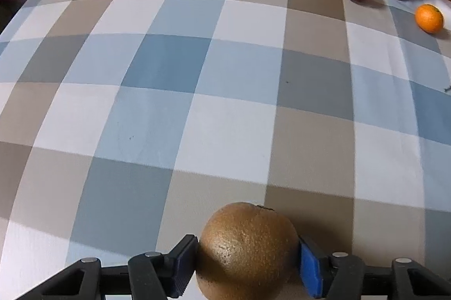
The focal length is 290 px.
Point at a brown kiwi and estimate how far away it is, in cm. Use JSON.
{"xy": [247, 257], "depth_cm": 12.6}
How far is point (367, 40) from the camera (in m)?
0.259
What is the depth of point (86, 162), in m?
0.192
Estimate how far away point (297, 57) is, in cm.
24.0
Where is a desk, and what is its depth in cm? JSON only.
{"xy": [206, 106], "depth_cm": 21.5}
